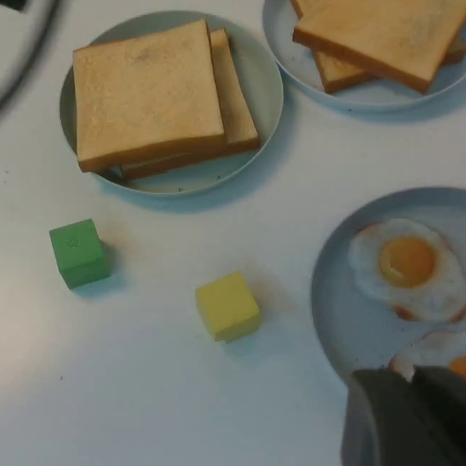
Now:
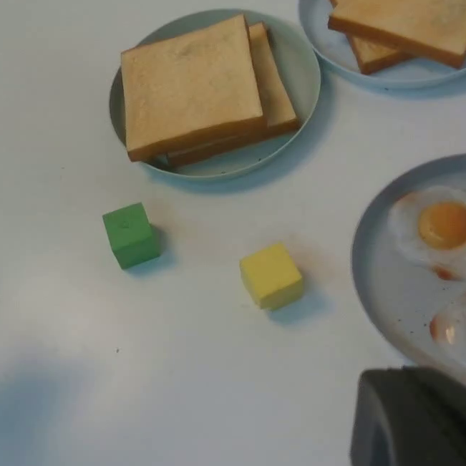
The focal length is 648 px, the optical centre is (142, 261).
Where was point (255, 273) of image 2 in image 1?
[212, 306]
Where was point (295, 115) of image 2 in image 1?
[256, 133]
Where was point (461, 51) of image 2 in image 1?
[428, 76]
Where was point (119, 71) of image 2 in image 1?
[70, 71]
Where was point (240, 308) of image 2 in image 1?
[193, 338]
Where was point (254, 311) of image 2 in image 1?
[209, 342]
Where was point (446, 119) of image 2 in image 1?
[410, 146]
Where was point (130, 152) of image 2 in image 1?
[81, 162]
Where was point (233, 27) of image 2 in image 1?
[194, 33]
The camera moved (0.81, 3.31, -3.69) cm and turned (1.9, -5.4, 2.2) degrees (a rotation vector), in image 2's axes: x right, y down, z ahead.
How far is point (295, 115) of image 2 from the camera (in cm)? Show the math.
Same point in image 1: (256, 133)
Lens distortion: small
Without the rotation = (256, 133) rotated by (-1.9, 5.4, -2.2) degrees = (315, 147)
Shift in y = 147 - 115 = 32 px
Pixels from centre = 147 - 261 = -114 px
Depth = (focal length * move down - pixels from centre * move ahead) / shift = (648 * 3.31 - (-114) * (-3.69)) / 32 = (2144.88 - 420.66) / 32 = 1724.22 / 32 = 53.9 cm
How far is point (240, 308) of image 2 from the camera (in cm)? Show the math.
Same point in image 1: (193, 338)
Lens distortion: small
Without the rotation = (193, 338) rotated by (-1.9, 5.4, -2.2) degrees = (259, 358)
Shift in y = 358 - 308 = 50 px
Pixels from centre = 358 - 261 = 97 px
Depth = (focal length * move down - pixels from centre * move ahead) / shift = (648 * 3.31 - 97 * (-3.69)) / 50 = (2144.88 - (-357.93)) / 50 = 2502.81 / 50 = 50.1 cm
